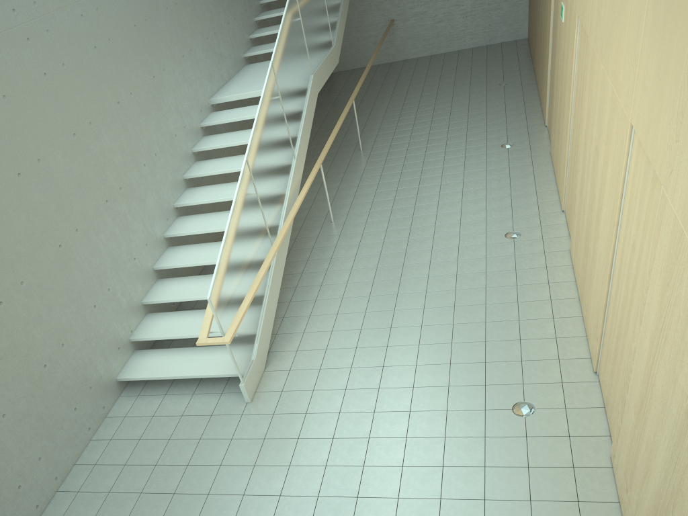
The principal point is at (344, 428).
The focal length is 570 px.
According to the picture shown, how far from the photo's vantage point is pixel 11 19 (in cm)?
476

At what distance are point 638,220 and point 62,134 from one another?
5007mm

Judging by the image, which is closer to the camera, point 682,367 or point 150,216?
point 682,367

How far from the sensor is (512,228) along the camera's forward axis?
23.0 ft

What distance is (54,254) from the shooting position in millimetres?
5205

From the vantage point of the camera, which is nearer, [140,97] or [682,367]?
[682,367]

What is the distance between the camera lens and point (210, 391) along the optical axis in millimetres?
5827

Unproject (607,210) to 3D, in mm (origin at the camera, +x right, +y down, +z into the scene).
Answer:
(1982, -1644, 4300)

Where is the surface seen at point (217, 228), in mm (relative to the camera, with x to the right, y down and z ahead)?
(-1497, -2374, 6749)

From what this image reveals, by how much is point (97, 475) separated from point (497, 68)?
11750 millimetres

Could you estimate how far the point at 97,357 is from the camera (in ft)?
18.9

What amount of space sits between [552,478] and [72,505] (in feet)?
13.2

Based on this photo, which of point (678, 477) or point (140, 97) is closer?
point (678, 477)

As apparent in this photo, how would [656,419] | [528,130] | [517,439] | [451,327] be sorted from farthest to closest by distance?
[528,130]
[451,327]
[517,439]
[656,419]

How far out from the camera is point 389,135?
10.3 meters

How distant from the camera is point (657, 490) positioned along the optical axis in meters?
3.05

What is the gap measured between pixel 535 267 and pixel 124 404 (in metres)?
4.67

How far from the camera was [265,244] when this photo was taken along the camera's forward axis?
6030mm

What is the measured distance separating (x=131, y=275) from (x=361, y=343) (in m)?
2.68

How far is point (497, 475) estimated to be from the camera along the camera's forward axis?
172 inches

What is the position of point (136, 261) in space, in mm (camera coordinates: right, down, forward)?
(-2325, -1882, 6402)

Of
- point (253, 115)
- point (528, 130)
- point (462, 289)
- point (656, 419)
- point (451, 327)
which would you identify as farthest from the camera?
point (528, 130)

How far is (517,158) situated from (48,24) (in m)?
6.21
